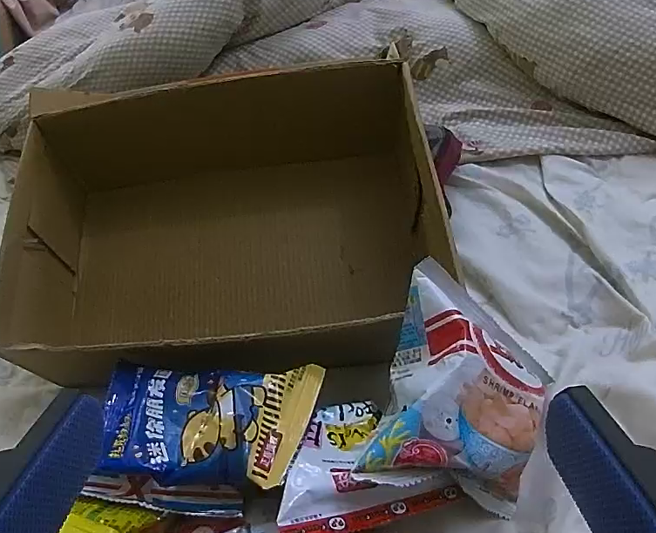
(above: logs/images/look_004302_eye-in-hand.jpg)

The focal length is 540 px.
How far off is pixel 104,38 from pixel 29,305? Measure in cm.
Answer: Around 38.0 cm, point to point.
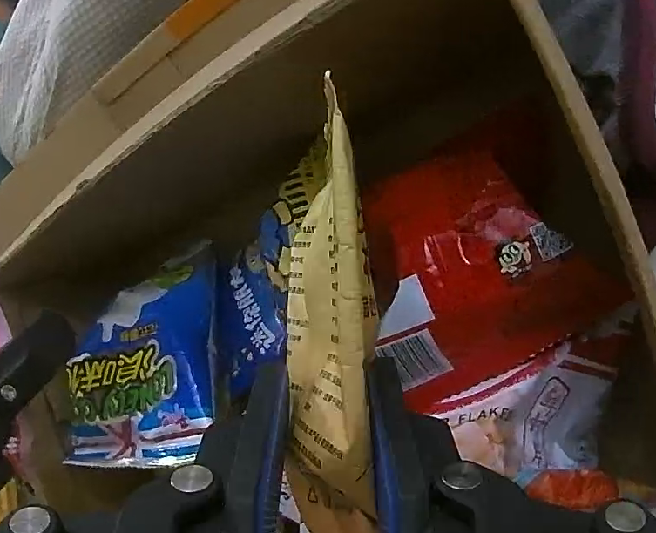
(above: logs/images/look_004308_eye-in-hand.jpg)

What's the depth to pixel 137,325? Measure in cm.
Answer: 23.2 cm from the camera.
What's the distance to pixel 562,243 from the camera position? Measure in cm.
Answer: Depth: 14.4 cm.
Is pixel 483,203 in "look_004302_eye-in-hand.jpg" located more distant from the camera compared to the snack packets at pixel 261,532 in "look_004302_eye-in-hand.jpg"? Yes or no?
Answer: yes
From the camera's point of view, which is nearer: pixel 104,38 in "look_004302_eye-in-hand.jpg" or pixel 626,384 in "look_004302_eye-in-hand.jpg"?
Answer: It's pixel 626,384 in "look_004302_eye-in-hand.jpg".
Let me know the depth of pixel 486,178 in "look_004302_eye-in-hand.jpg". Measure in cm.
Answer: About 45.7 cm.
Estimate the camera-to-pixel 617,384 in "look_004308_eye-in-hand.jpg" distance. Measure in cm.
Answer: I'd estimate 17.8 cm.
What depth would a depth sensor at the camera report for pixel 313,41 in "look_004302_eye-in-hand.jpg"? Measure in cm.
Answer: The camera is 62.1 cm from pixel 313,41 in "look_004302_eye-in-hand.jpg".
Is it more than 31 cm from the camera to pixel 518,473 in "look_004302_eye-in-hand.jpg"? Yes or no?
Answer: no
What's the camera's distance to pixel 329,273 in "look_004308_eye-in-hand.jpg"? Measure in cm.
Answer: 11.7 cm or so.
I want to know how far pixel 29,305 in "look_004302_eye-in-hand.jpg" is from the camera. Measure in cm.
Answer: About 32.8 cm.
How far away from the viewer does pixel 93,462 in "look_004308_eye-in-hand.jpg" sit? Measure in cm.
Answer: Somewhere near 23.8 cm.
